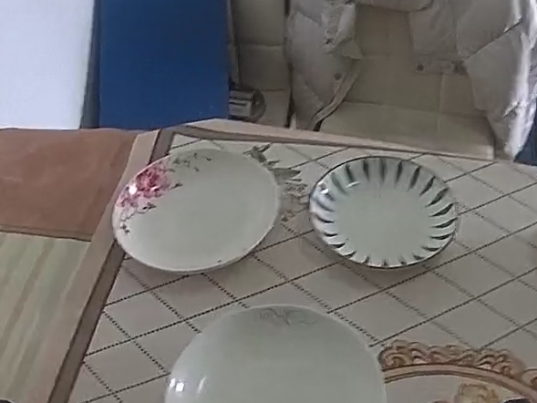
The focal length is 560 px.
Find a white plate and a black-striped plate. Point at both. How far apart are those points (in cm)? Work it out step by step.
White plate: at (274, 399), depth ≈ 53.7 cm
Black-striped plate: at (380, 210), depth ≈ 68.3 cm
Gap across the image ≈ 23.8 cm
Depth gap = 68.3 - 53.7 = 14.6 cm
Total distance = sqrt(gap across the image^2 + depth gap^2) = sqrt(23.8^2 + 14.6^2) = 27.9 cm
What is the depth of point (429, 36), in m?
1.128
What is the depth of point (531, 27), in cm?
103.2
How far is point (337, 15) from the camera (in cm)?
109.4
